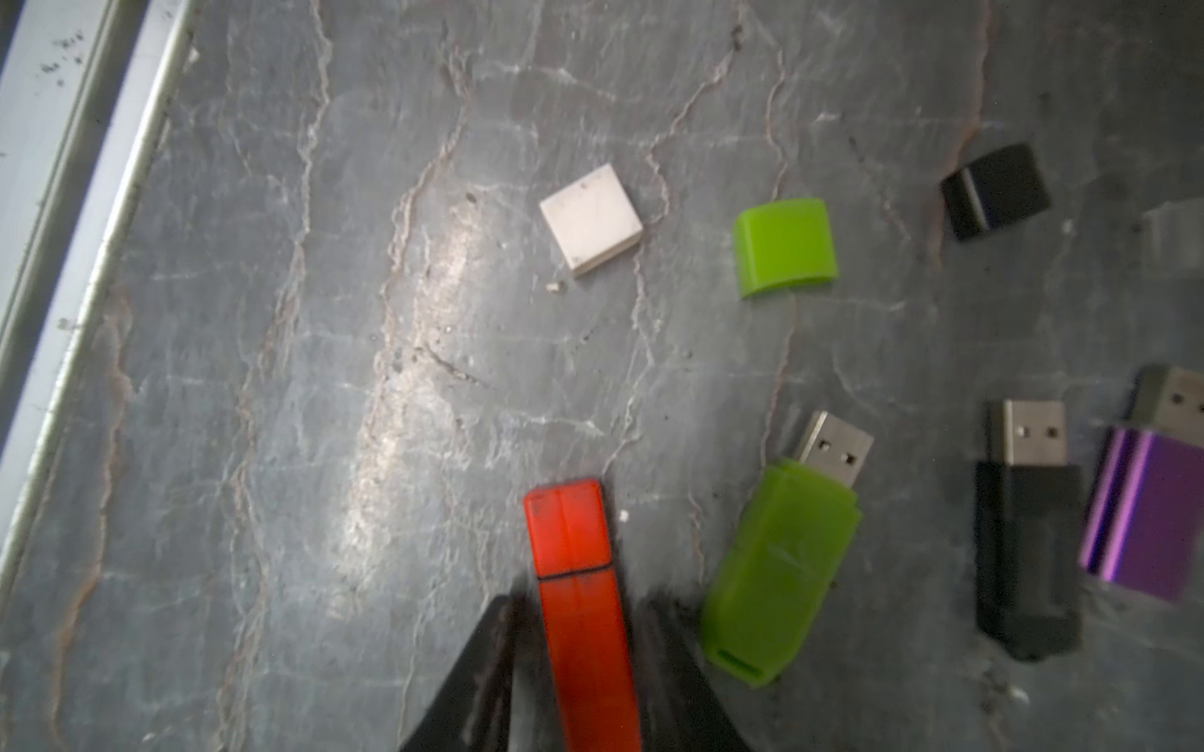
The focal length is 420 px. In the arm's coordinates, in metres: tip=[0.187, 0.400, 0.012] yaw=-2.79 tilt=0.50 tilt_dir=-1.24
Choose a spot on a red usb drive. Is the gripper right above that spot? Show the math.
Red usb drive: pixel (566, 515)
Where the gripper would land: (582, 617)
Error right in the image ≈ -0.003 m
Error up in the image ≈ 0.023 m
Image right, in the arm's axes = (cos(yaw), sin(yaw)) = (cos(-2.79), sin(-2.79)) = (-0.939, -0.344)
Image up, in the arm's axes = (-sin(yaw), cos(yaw)) = (0.344, -0.939)
Move = error right × image right + error up × image up = -0.003 × (-0.939, -0.344) + 0.023 × (0.344, -0.939) = (0.011, -0.021) m
Target = tip + move = (0.187, 0.400) + (0.011, -0.021) = (0.198, 0.379) m
Length of the move = √(0.011² + (-0.021)²) = 0.024 m
Lined up (within 0.02 m)? 0.024 ≥ 0.02, so no
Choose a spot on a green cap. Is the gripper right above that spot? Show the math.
Green cap: pixel (784, 233)
Where the gripper would land: (582, 617)
Error right in the image ≈ 0.043 m
Error up in the image ≈ 0.078 m
Image right, in the arm's axes = (cos(yaw), sin(yaw)) = (cos(-2.79), sin(-2.79)) = (-0.939, -0.344)
Image up, in the arm's axes = (-sin(yaw), cos(yaw)) = (0.344, -0.939)
Move = error right × image right + error up × image up = 0.043 × (-0.939, -0.344) + 0.078 × (0.344, -0.939) = (-0.014, -0.088) m
Target = tip + move = (0.187, 0.400) + (-0.014, -0.088) = (0.173, 0.312) m
Length of the move = √((-0.014)² + (-0.088)²) = 0.089 m
Lined up (within 0.02 m)? 0.089 ≥ 0.02, so no
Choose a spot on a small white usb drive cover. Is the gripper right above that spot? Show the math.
Small white usb drive cover: pixel (591, 217)
Where the gripper would land: (582, 617)
Error right in the image ≈ 0.001 m
Error up in the image ≈ 0.082 m
Image right, in the arm's axes = (cos(yaw), sin(yaw)) = (cos(-2.79), sin(-2.79)) = (-0.939, -0.344)
Image up, in the arm's axes = (-sin(yaw), cos(yaw)) = (0.344, -0.939)
Move = error right × image right + error up × image up = 0.001 × (-0.939, -0.344) + 0.082 × (0.344, -0.939) = (0.027, -0.077) m
Target = tip + move = (0.187, 0.400) + (0.027, -0.077) = (0.214, 0.323) m
Length of the move = √(0.027² + (-0.077)²) = 0.082 m
Lined up (within 0.02 m)? 0.082 ≥ 0.02, so no
